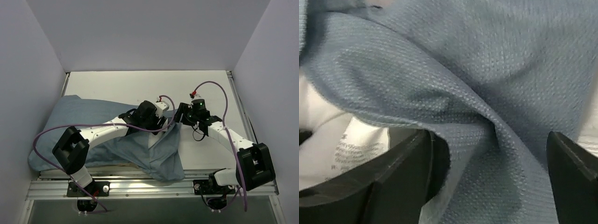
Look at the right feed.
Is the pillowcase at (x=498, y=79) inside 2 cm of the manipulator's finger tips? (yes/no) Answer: No.
